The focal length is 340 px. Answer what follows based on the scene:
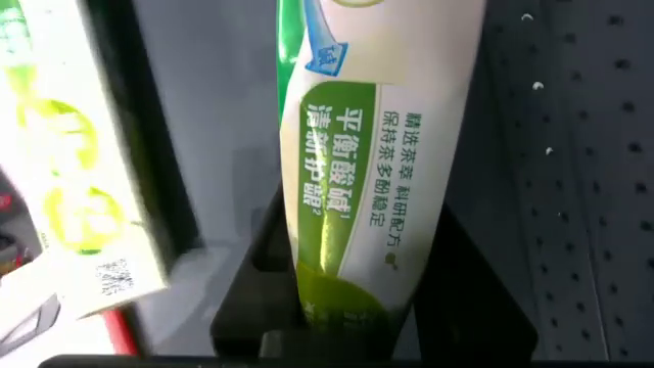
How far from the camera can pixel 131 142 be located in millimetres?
161

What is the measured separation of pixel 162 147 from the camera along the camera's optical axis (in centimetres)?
19.5

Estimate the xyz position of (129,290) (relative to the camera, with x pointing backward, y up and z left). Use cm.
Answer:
(-14.0, -4.4, 8.2)

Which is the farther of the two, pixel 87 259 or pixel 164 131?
pixel 164 131

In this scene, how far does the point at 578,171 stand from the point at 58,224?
310 millimetres

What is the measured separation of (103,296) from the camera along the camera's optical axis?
0.442 ft

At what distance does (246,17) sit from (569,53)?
21.9 cm

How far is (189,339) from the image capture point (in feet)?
0.638

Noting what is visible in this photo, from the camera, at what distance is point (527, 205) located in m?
0.279

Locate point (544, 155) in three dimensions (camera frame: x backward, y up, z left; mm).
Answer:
(-260, 22, -168)

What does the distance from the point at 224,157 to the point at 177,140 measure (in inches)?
1.11

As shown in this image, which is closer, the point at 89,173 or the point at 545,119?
the point at 89,173

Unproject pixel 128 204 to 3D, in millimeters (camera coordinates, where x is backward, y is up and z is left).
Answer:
(-143, -9, 84)

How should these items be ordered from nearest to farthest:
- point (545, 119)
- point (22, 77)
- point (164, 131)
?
point (22, 77) → point (164, 131) → point (545, 119)

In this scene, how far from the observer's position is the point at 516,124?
0.269 metres

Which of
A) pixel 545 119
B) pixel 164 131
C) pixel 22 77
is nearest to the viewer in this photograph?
pixel 22 77

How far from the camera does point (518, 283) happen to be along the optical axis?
0.942ft

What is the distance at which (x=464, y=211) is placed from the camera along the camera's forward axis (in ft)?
0.883

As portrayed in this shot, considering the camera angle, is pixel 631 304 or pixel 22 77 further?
pixel 631 304

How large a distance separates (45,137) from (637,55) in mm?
309

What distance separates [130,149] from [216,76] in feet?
0.241

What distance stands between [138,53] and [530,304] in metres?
0.347

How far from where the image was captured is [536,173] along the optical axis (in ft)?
0.875
